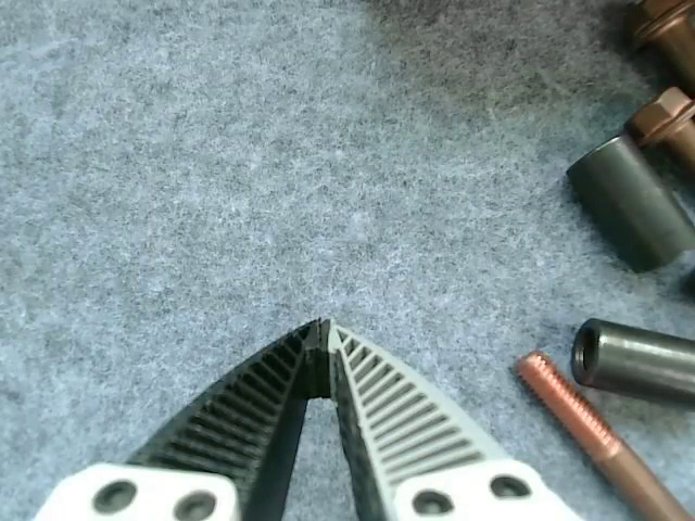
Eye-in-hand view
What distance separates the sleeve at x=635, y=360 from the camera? The depth of the sleeve at x=635, y=360 is 11.4 cm.
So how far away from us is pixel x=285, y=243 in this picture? Pixel x=285, y=243 is at a depth of 13.7 cm.
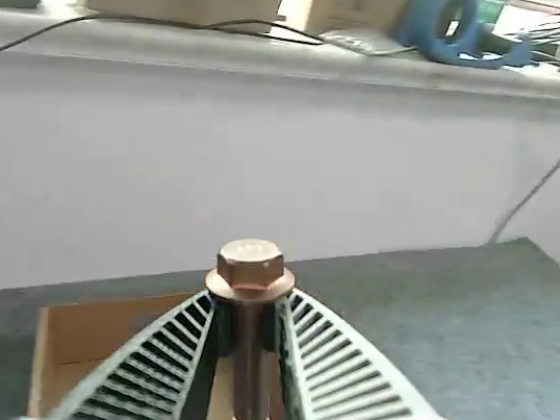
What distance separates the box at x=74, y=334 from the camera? The depth of the box at x=74, y=334 is 36.5 cm.
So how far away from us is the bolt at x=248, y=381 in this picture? The bolt at x=248, y=381 is at a depth of 12.4 cm.
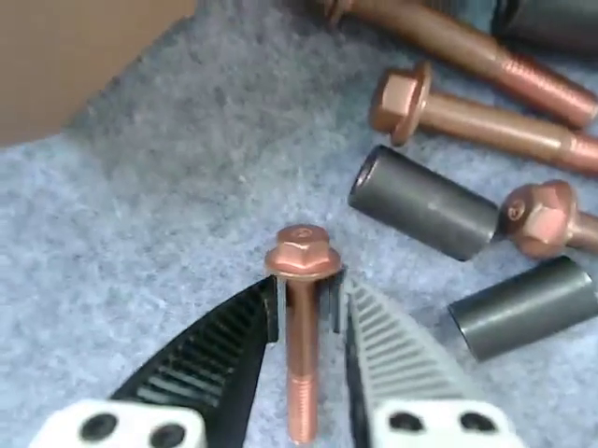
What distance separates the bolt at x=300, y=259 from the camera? The depth of the bolt at x=300, y=259 is 10.4 cm.
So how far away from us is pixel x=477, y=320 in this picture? Pixel x=477, y=320 is at a depth of 10.7 cm.
